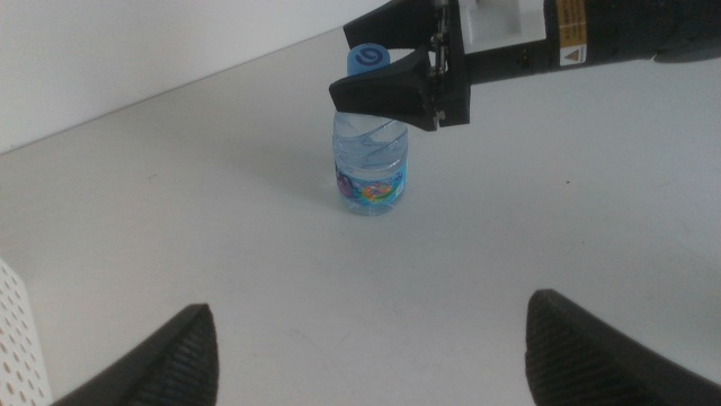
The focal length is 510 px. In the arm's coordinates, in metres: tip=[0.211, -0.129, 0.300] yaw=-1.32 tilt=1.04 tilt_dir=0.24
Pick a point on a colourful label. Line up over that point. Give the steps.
Colourful label: pixel (371, 192)
Where the gripper would land: below the image
Gap right in the image ≈ 0.006 m
Gap up in the image ≈ 0.238 m
Image right, in the arm's axes = (cos(yaw), sin(yaw)) = (cos(-1.32), sin(-1.32)) = (0.248, -0.969)
Image up, in the arm's axes = (-sin(yaw), cos(yaw)) = (0.969, 0.248)
Move = gap right * image right + gap up * image up = 0.006 * (0.248, -0.969) + 0.238 * (0.969, 0.248) = (0.232, 0.053) m
Target = tip + move = (0.211, -0.129) + (0.232, 0.053) = (0.443, -0.076) m
Distance to move = sqrt(0.232^2 + 0.053^2) = 0.238 m
Lined up before moving (within 0.02 m)? 0.238 >= 0.02, so no
